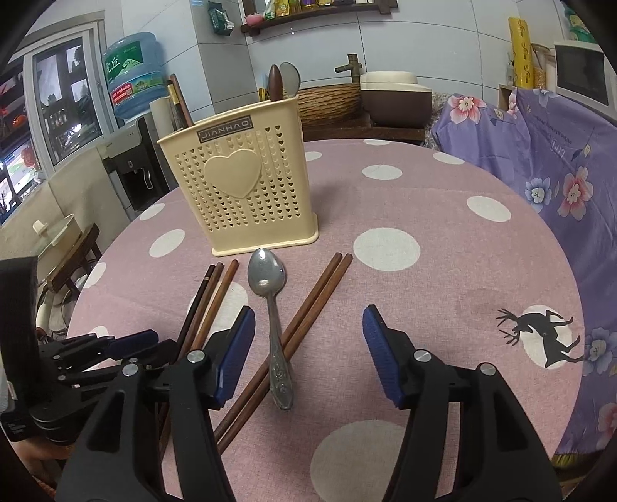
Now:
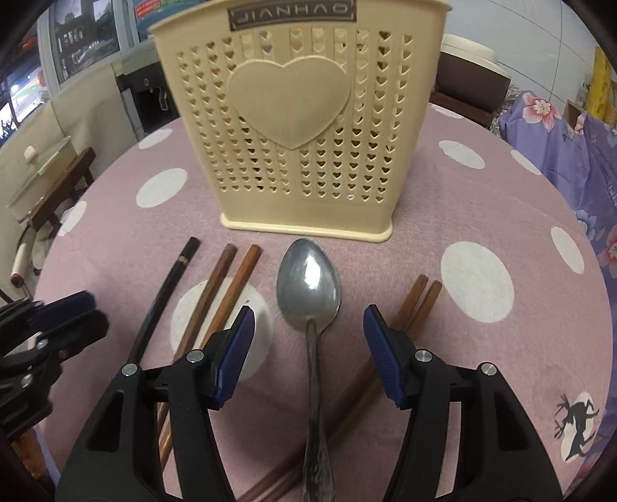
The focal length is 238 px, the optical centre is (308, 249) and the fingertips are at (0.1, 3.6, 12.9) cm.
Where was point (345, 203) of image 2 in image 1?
[279, 222]
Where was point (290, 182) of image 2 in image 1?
[246, 217]
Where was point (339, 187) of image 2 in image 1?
[273, 214]
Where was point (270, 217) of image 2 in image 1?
[241, 243]
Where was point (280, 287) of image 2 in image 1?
[249, 277]
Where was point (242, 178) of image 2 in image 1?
[220, 221]
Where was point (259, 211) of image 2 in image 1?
[234, 240]
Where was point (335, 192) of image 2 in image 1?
[272, 217]
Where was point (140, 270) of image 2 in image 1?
[162, 294]
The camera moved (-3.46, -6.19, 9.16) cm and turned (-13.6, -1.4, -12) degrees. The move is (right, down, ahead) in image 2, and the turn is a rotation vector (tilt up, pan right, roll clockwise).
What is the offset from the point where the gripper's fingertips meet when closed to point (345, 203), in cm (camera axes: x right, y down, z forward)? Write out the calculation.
In image 1: (279, 222)
Lens distortion: small
Corrected for the turn = (279, 222) rotated by (13.6, 1.4, 12) degrees = (296, 157)
Parallax in x = 296 - 345 = -49 px
Pixels from centre = 296 - 308 = -12 px
Depth = (focal length · move right - pixels from centre · move ahead) / parallax = (238 · (-3.46) - (-12) · 9.16) / (-49) = (-823.48 - (-109.92)) / (-49) = -713.56 / (-49) = 14.6 cm
Right of the camera = (x - centre x) · depth / focal length = (345 - 308) · 14.6 / 238 = 2.3 cm
Down from the camera = (y - centre y) · depth / focal length = (203 - 249) · 14.6 / 238 = -2.8 cm
From the fingertips = (right, down, depth) - fingertips = (2.3, -2.8, 14.6) - (0.1, 3.6, 12.9) = (2.2, -6.4, 1.7) cm
Is that point where the fingertips would close? no
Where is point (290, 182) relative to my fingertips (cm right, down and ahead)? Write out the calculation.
In image 1: (246, 217)
Lens distortion: small
Corrected for the turn = (246, 217) rotated by (13.6, 1.4, 12) degrees = (263, 144)
Parallax in y = 144 - 182 = -38 px
Pixels from centre = 144 - 249 = -105 px
Depth = (focal length · move down - pixels from centre · move ahead) / parallax = (238 · (-6.19) - (-105) · 9.16) / (-38) = (-1473.22 - (-961.8)) / (-38) = -511.42 / (-38) = 13.5 cm
Right of the camera ≈ -1.1 cm
Down from the camera ≈ -3.9 cm
From the fingertips = (right, down, depth) - fingertips = (-1.1, -3.9, 13.5) - (0.1, 3.6, 12.9) = (-1.2, -7.5, 0.6) cm
Is that point where the fingertips would close? no
